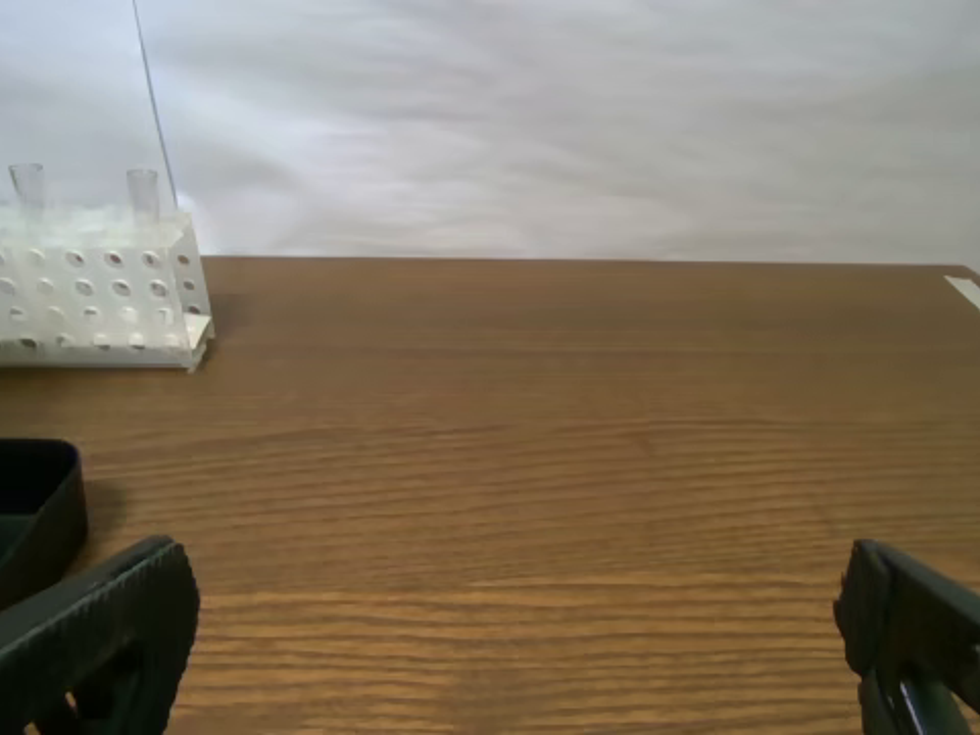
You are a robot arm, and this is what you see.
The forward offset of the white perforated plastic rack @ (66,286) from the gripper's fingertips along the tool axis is 0.310 metres.
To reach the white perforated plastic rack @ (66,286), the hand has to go left.
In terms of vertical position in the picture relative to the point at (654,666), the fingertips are further up.
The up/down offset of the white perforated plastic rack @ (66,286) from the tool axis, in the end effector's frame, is 0.074 metres down.
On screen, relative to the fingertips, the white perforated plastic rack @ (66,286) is higher.
